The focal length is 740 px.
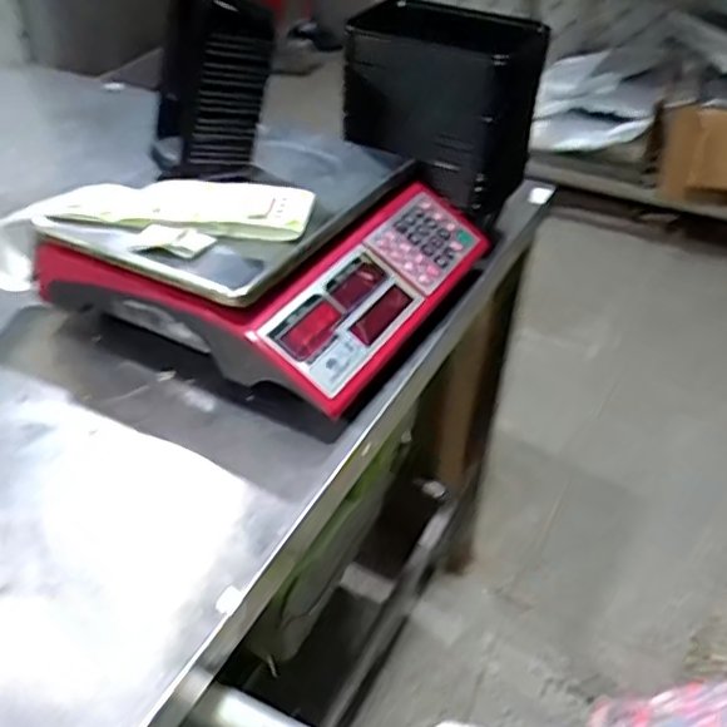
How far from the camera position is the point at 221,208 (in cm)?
61.0

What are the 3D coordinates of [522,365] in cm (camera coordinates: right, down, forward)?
(44.8, 0.5, 207.7)

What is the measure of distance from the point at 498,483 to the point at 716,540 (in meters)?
0.47

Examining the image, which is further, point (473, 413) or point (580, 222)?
point (580, 222)

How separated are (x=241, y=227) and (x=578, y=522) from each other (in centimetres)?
117.5

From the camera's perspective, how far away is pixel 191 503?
0.53 meters

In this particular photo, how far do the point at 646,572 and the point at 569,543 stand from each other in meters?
0.17

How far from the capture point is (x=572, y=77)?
2.61m

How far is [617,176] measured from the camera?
2.49 m

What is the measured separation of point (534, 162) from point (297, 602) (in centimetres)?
202.7

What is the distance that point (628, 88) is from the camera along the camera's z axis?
8.130ft

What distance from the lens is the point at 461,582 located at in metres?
1.43

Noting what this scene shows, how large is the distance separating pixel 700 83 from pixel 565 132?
45.6 cm

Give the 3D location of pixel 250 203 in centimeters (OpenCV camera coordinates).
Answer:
(-9.4, -13.2, 60.8)

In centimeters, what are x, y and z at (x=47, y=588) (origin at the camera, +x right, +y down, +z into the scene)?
(-20.6, 14.6, 47.9)

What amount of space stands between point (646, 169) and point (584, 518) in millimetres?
1400

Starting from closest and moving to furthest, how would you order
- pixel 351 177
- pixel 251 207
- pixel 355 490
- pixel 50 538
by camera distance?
pixel 50 538, pixel 251 207, pixel 351 177, pixel 355 490

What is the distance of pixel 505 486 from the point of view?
5.114 feet

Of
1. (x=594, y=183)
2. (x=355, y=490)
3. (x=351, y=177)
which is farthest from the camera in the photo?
(x=594, y=183)

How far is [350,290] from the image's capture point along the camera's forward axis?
2.064 feet

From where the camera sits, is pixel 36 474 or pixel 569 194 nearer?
pixel 36 474

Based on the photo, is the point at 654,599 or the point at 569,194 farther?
the point at 569,194

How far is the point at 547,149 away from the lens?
2.55 meters
